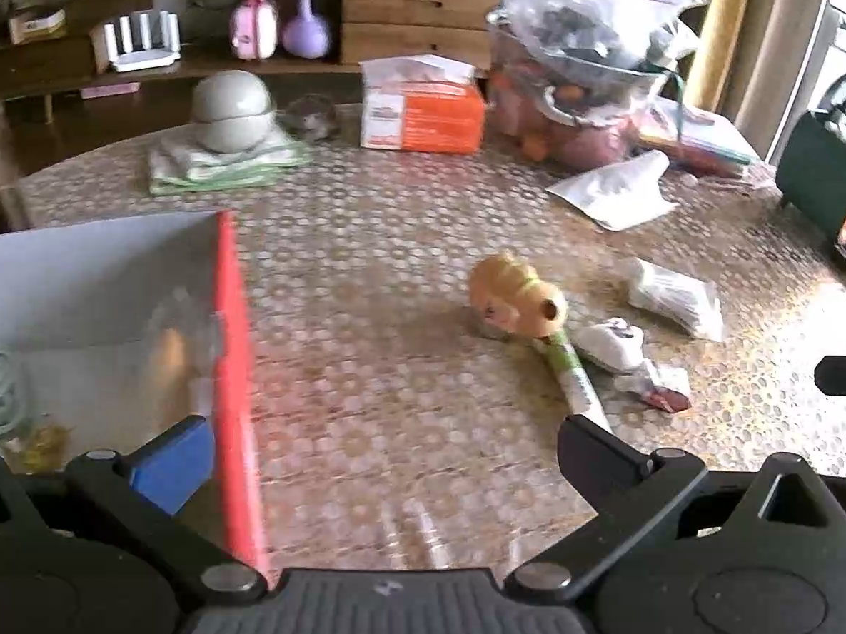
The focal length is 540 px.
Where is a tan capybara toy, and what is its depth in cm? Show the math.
Location: (512, 301)
Edges: (493, 326), (537, 274)
Size in the image = √((537 - 493)² + (326 - 274)²) = 68 px
Actual size ≈ 4.6 cm
Depth = focal length × actual size / size in the image = 540 × 4.6 / 68 = 36.5 cm
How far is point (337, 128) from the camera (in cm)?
61.3
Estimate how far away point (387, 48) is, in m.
1.596
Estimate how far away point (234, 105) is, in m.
0.505
